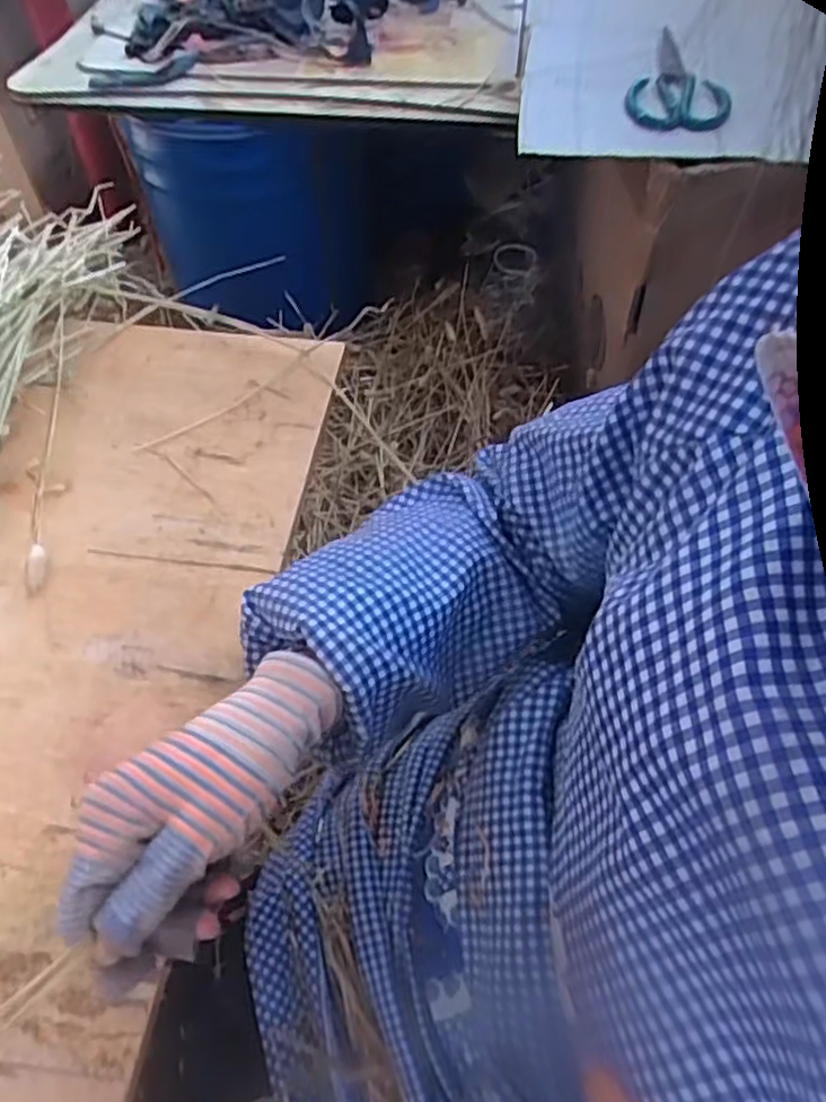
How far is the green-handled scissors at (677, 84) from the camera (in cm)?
81.7
